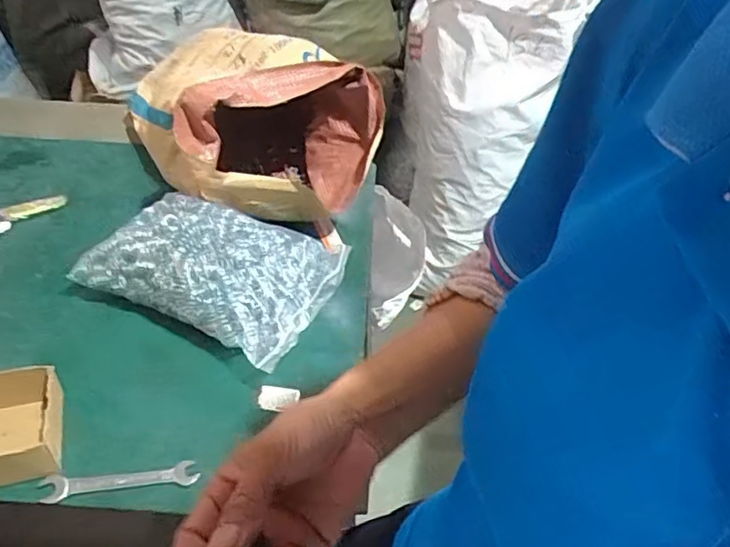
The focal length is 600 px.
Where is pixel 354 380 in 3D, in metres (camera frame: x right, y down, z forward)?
(-0.006, 0.065, 0.364)

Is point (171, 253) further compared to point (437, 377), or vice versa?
point (171, 253)

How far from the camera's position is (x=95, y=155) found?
84.1cm

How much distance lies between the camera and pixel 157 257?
63.3 centimetres

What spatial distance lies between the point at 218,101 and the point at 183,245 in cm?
15.8

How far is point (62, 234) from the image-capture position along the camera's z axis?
0.740m

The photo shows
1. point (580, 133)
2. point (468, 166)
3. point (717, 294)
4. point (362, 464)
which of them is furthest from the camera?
point (468, 166)

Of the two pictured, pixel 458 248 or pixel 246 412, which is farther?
pixel 458 248

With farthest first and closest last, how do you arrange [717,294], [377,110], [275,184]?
1. [377,110]
2. [275,184]
3. [717,294]

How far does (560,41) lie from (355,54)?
834 mm

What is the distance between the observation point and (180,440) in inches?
22.66

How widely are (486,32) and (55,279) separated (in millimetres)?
989

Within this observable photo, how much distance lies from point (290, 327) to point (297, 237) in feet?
0.388

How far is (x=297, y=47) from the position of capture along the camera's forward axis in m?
0.766

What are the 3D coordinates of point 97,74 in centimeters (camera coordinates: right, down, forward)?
(-56.7, -42.2, 126.9)

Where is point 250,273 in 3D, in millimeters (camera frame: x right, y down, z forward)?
(-126, 0, 657)

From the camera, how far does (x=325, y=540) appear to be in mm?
334

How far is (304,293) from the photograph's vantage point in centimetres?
70.0

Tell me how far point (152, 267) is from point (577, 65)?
0.503 m

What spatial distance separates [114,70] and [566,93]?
1267 mm

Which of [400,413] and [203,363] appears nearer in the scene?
[400,413]

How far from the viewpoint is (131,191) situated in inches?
32.84

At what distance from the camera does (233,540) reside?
0.930 ft
